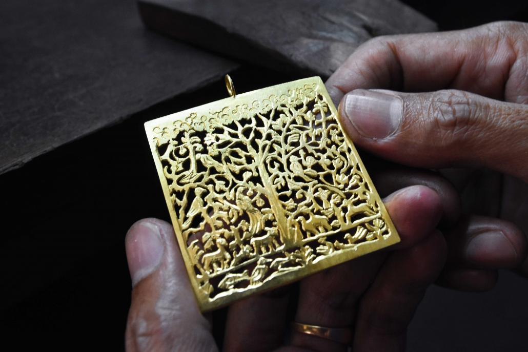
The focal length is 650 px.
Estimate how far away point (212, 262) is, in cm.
17.2
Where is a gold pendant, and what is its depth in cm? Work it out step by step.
Pixel: (265, 189)
Edge pixels: (153, 153), (396, 231)
Size in the image = sqrt((396 - 153)**2 + (231 - 153)**2) = 255 px
True size ~ 7.3 cm
Depth = focal length * true size / size in the image = 650 * 7.3 / 255 = 18.6 cm
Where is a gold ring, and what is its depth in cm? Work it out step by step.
Pixel: (325, 332)
Edge pixels: (291, 325), (351, 337)
Size in the image = sqrt((351 - 291)**2 + (337 - 325)**2) = 61 px
True size ~ 2.0 cm
Depth = focal length * true size / size in the image = 650 * 2.0 / 61 = 21.3 cm
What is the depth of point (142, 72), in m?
0.250
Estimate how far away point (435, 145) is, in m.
0.182
